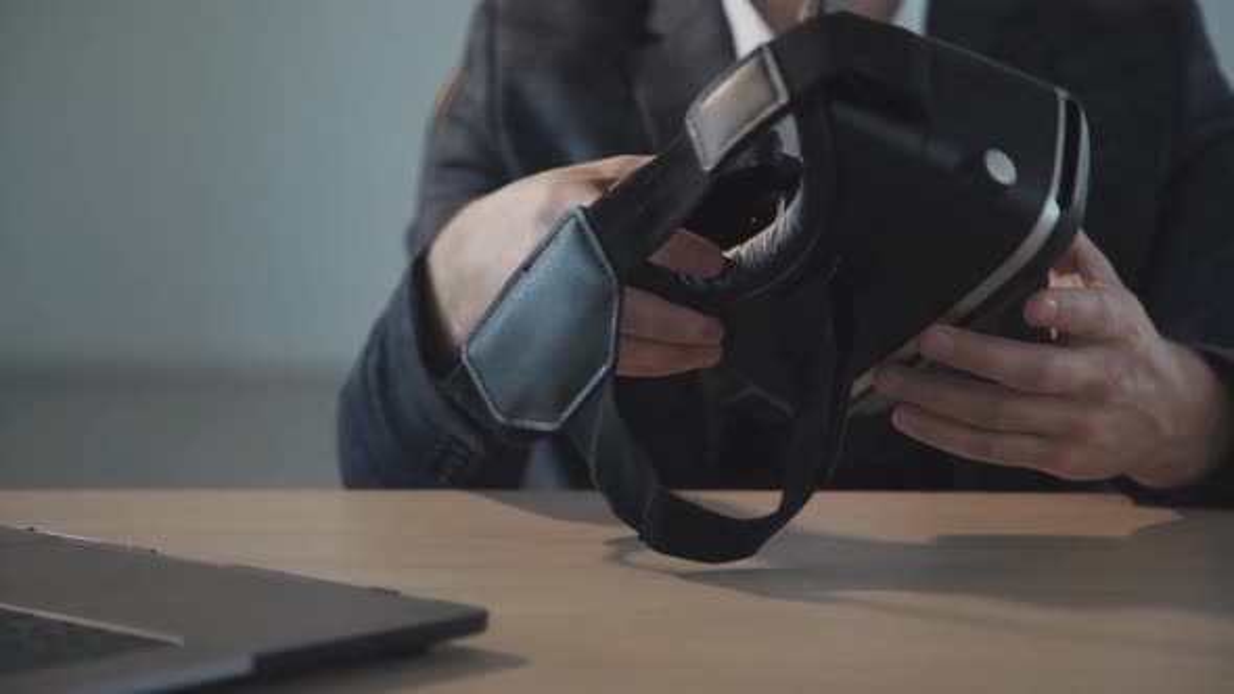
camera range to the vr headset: 0.918 meters
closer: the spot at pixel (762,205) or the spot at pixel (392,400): The spot at pixel (762,205)
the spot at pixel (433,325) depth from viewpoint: 1.269 meters
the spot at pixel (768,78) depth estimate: 0.859 meters
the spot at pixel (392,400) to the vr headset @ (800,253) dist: 0.441 meters
